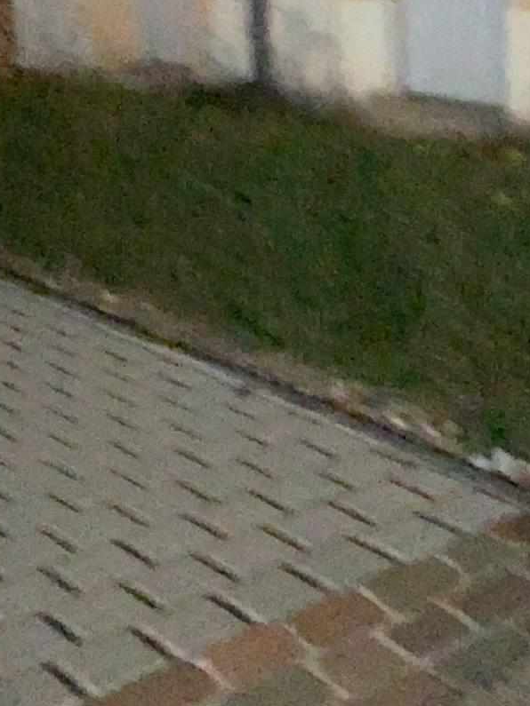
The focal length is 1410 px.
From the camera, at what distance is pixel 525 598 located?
10.0 ft

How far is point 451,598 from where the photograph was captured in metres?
3.07

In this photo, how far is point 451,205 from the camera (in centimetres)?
363

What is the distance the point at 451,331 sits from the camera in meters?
3.68

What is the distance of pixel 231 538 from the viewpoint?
11.2 ft

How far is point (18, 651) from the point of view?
2962 millimetres

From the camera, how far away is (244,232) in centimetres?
436

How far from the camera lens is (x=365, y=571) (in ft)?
10.5
